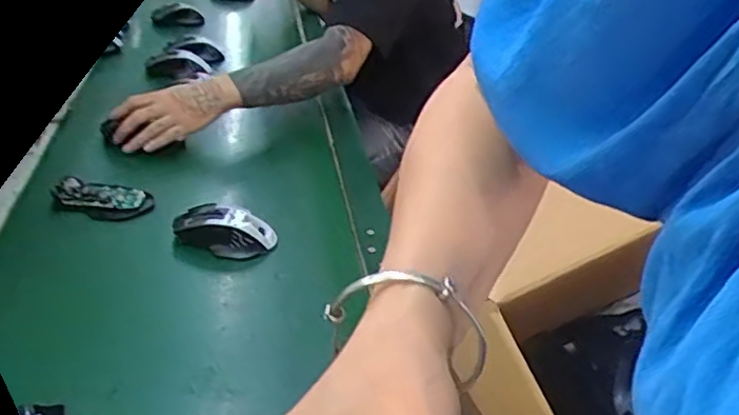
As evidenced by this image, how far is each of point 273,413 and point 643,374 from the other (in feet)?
1.366

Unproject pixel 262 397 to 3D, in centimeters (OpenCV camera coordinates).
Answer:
(-9.3, 16.5, 57.8)

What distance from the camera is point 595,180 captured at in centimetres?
22.8

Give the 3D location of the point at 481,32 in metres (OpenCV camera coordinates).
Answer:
(0.046, -0.072, 0.274)

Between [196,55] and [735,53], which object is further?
[196,55]

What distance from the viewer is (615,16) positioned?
0.195 meters

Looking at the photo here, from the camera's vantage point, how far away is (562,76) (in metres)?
0.218

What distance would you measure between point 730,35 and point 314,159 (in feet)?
3.094

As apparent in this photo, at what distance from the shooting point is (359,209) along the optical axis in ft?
4.023

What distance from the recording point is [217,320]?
652 mm

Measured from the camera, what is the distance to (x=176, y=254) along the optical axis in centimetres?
75.4

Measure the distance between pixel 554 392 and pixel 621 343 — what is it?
117 mm

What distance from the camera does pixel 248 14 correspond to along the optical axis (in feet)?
5.748

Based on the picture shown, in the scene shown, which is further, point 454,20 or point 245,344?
point 454,20

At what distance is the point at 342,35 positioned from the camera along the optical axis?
3.737 feet

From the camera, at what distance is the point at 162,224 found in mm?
801

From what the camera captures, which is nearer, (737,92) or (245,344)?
(737,92)

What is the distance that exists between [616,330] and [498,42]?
0.646 metres

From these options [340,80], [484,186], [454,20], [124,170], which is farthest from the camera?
[454,20]

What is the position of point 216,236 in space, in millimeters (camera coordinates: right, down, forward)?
(-171, 32, 742)

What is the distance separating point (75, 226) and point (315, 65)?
0.471 metres

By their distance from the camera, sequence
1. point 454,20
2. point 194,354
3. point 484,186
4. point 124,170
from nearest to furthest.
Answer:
point 484,186 → point 194,354 → point 124,170 → point 454,20

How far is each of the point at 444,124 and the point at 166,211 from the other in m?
0.580
